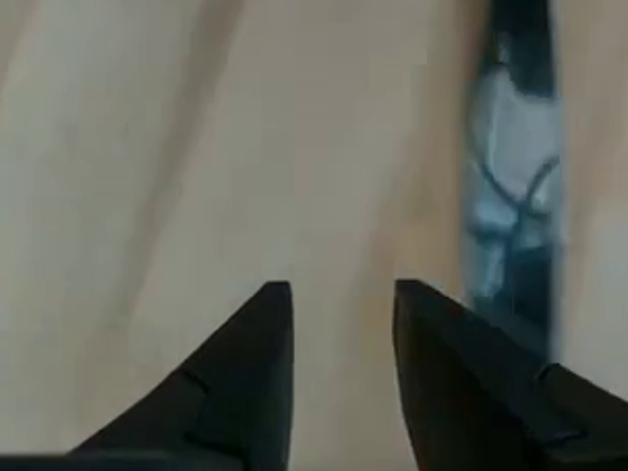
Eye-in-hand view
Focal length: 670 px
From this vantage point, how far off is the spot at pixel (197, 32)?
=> 15.3 centimetres
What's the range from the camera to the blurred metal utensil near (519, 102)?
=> 14.9 centimetres
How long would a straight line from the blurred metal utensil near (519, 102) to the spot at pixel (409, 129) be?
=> 2.5 centimetres
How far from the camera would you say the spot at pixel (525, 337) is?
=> 14.3 centimetres
